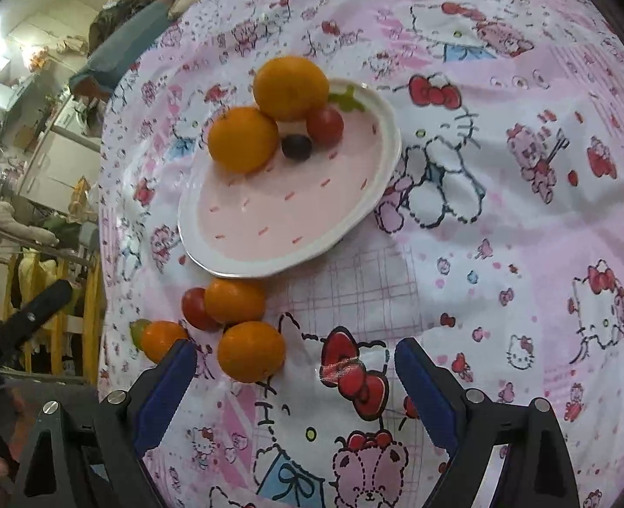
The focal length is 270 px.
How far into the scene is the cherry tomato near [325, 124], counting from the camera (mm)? It's about 191 mm away.
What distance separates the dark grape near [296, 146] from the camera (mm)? That's 205 mm.
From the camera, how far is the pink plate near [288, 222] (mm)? The depth is 198 mm.
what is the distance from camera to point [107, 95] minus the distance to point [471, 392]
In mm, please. 267 mm more distance.
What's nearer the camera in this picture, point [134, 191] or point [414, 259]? Point [414, 259] is nearer.
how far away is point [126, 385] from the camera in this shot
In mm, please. The camera is 210 mm from point [126, 385].
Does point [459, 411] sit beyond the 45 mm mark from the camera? Yes.
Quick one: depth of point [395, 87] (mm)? I'd say 183 mm.
